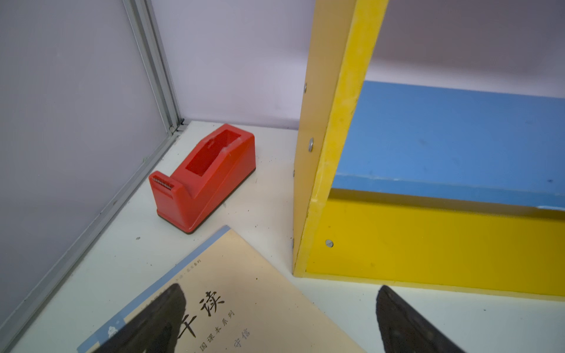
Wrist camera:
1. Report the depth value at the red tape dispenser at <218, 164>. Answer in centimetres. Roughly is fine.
26 cm
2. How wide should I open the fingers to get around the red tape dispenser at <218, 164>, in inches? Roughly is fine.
3 in
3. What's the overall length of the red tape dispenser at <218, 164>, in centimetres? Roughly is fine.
16 cm
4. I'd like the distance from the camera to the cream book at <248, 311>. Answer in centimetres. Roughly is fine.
20 cm
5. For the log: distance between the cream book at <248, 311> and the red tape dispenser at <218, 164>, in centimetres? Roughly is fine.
16 cm
